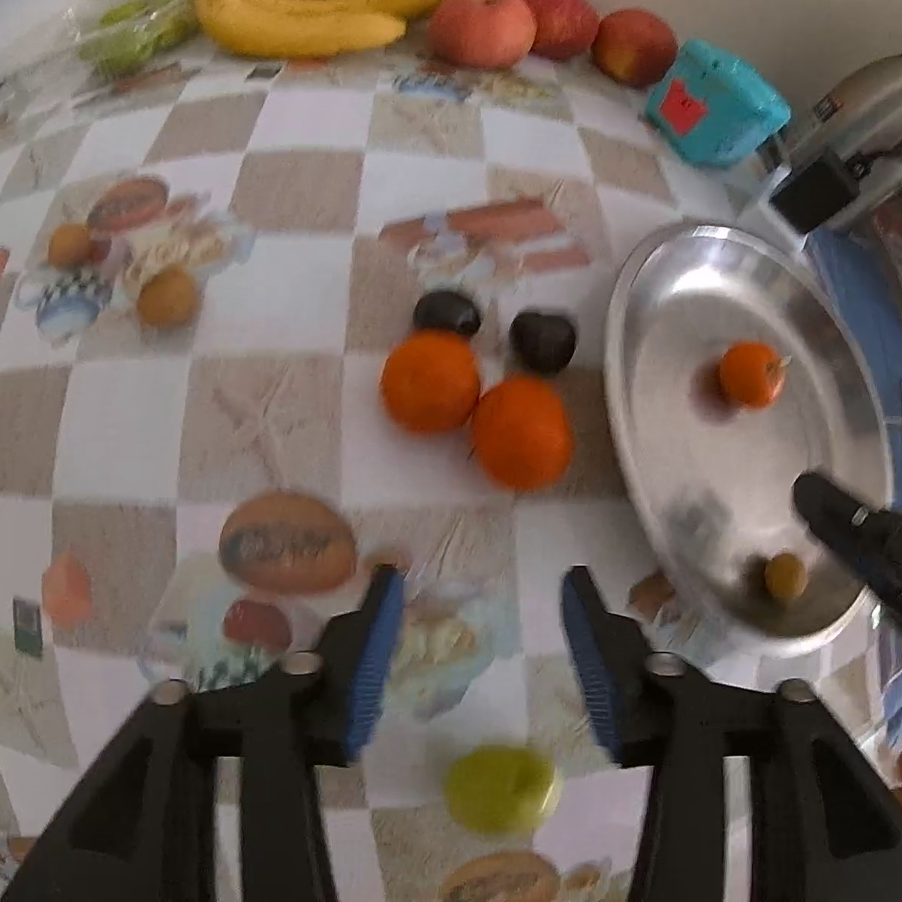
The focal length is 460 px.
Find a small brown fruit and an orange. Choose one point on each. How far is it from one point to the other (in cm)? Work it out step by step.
Small brown fruit: at (167, 304), depth: about 14.7 cm
Orange: at (430, 385), depth: about 15.5 cm
Difference across the image: about 11.4 cm
Depth difference = 15.5 - 14.7 = 0.8 cm
Total distance = sqrt(difference across the image^2 + depth difference^2) = sqrt(11.4^2 + 0.8^2) = 11.4 cm
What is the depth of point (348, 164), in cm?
20.0
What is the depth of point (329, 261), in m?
0.187
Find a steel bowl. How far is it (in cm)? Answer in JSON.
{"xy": [709, 470], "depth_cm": 21.3}
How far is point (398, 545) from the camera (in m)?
0.169
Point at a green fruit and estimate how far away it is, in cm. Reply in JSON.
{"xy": [500, 788], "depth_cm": 11.9}
